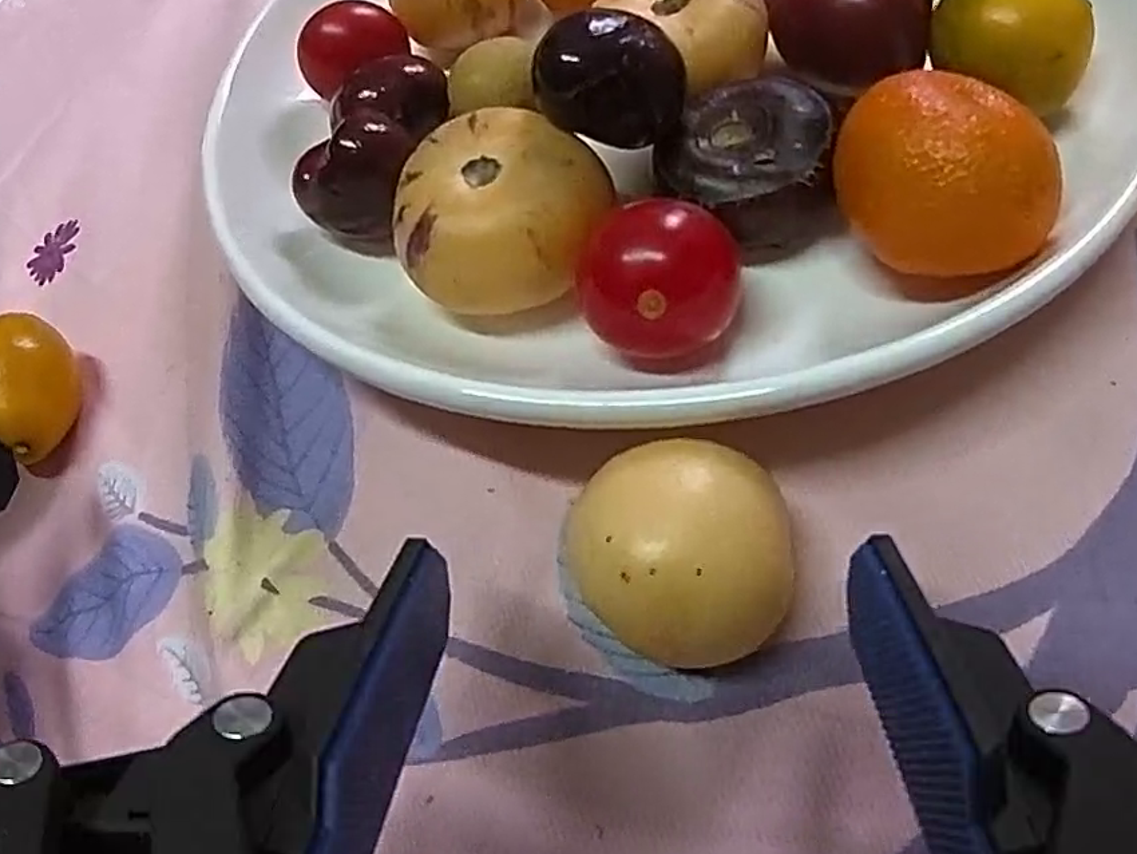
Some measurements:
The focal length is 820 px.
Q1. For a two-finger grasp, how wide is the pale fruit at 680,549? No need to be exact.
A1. Somewhere near 35 millimeters.

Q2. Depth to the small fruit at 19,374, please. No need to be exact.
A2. About 165 millimeters.

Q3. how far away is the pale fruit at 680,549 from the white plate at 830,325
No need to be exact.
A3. Best guess: 63 millimeters.

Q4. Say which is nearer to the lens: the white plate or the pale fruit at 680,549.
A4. That would be the pale fruit.

